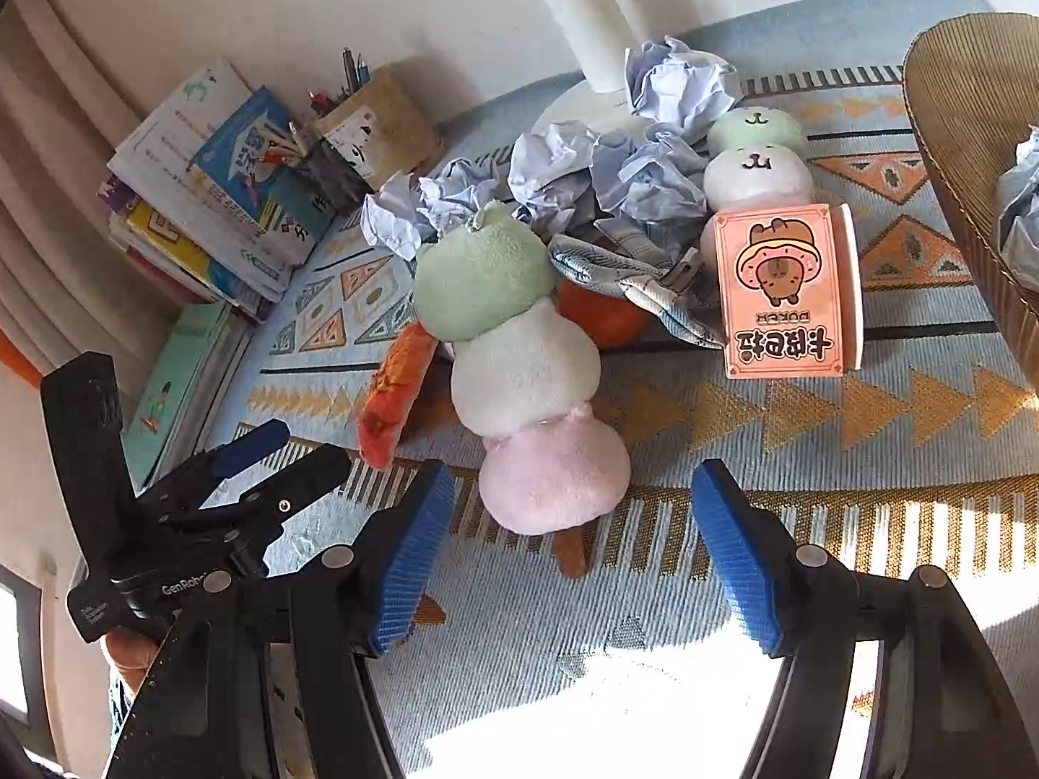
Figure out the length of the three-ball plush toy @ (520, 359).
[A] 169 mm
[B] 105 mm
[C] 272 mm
[B] 105 mm
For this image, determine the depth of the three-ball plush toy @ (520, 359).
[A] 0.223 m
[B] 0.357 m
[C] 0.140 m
[C] 0.140 m
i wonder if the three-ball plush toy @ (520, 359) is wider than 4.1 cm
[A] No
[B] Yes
[B] Yes
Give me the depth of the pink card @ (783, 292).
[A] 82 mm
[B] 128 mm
[B] 128 mm
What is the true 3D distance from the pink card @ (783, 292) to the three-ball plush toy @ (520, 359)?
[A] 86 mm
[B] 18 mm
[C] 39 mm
[A] 86 mm
